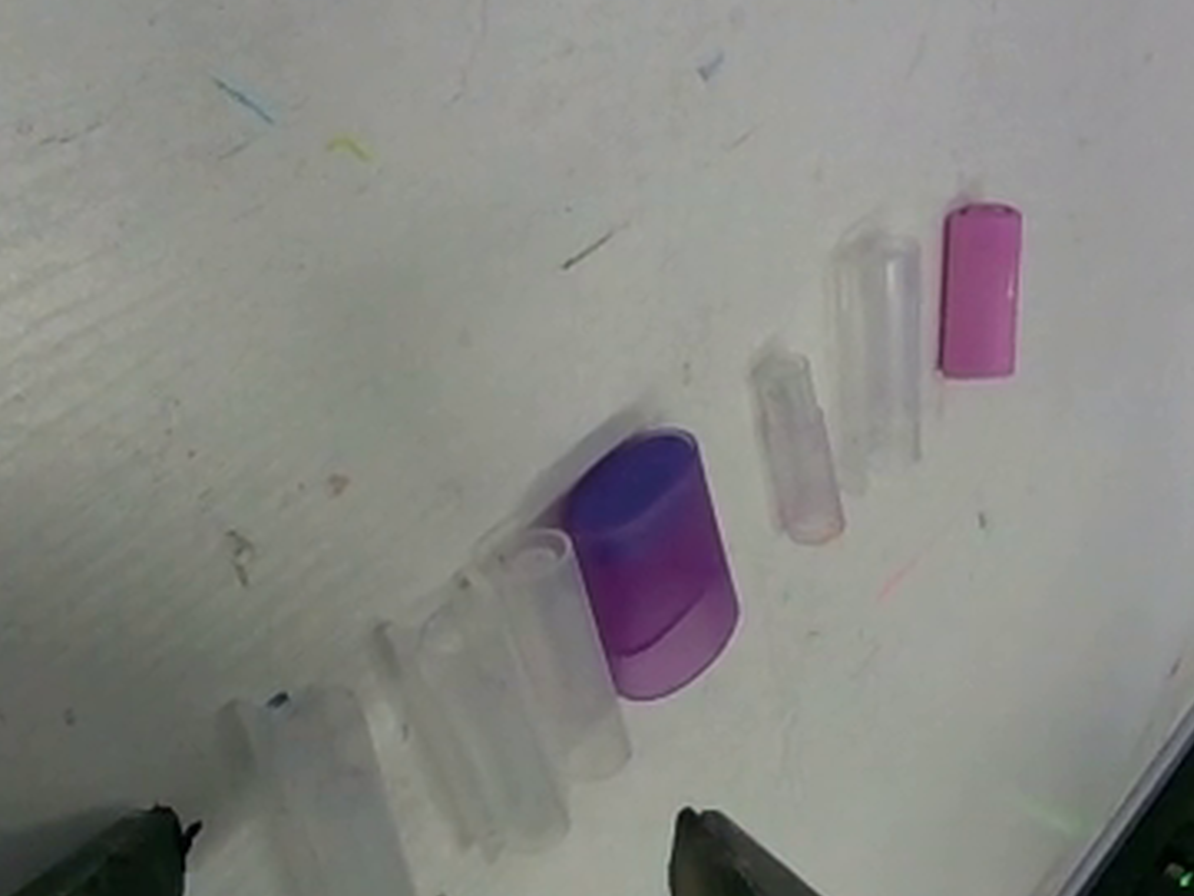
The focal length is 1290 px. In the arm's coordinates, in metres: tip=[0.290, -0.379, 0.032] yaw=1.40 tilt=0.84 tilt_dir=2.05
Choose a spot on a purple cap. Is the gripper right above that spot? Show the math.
Purple cap: at (643, 527)
Where the gripper would land: (319, 756)
Error right in the picture ~ 0.044 m
Error up in the picture ~ 0.025 m
Picture right, in the arm's axes = (cos(yaw), sin(yaw)) = (cos(1.40), sin(1.40)) = (0.170, 0.985)
Picture up, in the arm's axes = (-sin(yaw), cos(yaw)) = (-0.985, 0.170)
Move = error right * picture right + error up * picture up = 0.044 * (0.170, 0.985) + 0.025 * (-0.985, 0.170) = (-0.017, 0.048) m
Target = tip + move = (0.290, -0.379) + (-0.017, 0.048) = (0.273, -0.331) m
Distance to move = sqrt((-0.017)**2 + 0.048**2) = 0.051 m
Lined up (within 0.02 m)? 0.051 >= 0.02, so no
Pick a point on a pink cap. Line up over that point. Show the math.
Pink cap: at (980, 269)
Where the gripper would land: (319, 756)
Error right in the picture ~ 0.142 m
Error up in the picture ~ 0.052 m
Picture right, in the arm's axes = (cos(yaw), sin(yaw)) = (cos(1.40), sin(1.40)) = (0.170, 0.985)
Picture up, in the arm's axes = (-sin(yaw), cos(yaw)) = (-0.985, 0.170)
Move = error right * picture right + error up * picture up = 0.142 * (0.170, 0.985) + 0.052 * (-0.985, 0.170) = (-0.027, 0.149) m
Target = tip + move = (0.290, -0.379) + (-0.027, 0.149) = (0.263, -0.230) m
Distance to move = sqrt((-0.027)**2 + 0.149**2) = 0.151 m
Already lined up (within 0.02 m)? 0.151 >= 0.02, so no
